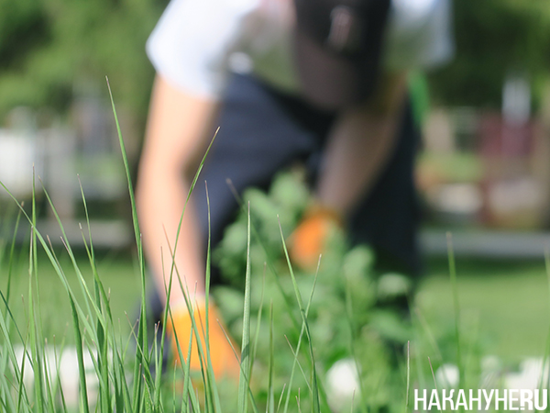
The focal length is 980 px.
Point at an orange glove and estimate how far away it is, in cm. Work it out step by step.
Location: (215, 339)
Edges: (175, 306), (237, 379)
Apparent span = sqrt((237 - 175)^2 + (379 - 306)^2) = 96 px
Actual span ≈ 17.0 cm
Distance from the camera = focal length * actual span / apparent span = 980 * 17.0 / 96 = 173.5 cm
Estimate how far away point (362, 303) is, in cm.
157.4
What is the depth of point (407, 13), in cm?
192.6
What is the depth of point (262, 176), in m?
2.16
